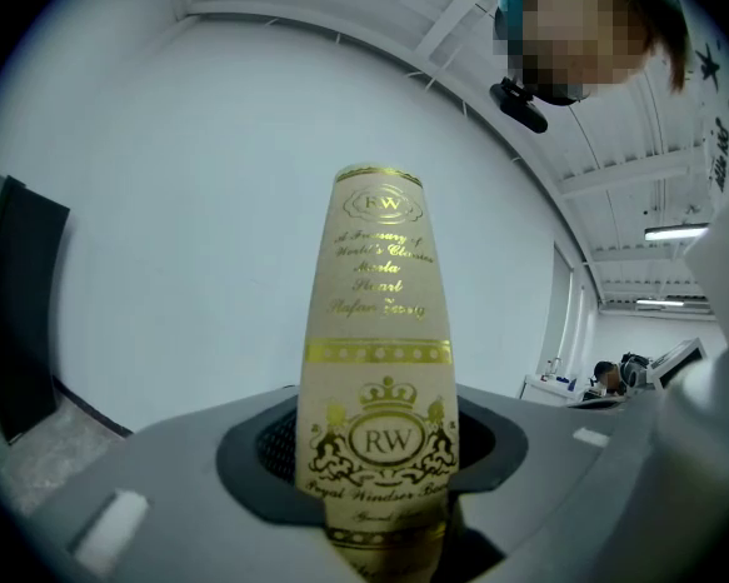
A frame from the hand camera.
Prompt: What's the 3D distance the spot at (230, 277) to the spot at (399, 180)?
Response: approximately 73.9 centimetres

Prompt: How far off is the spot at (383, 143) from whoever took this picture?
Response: approximately 83.3 centimetres

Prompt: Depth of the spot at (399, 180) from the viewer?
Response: approximately 9.7 centimetres

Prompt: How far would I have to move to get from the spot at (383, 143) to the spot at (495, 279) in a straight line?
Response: approximately 106.6 centimetres

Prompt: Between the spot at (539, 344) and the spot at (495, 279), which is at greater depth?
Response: the spot at (539, 344)

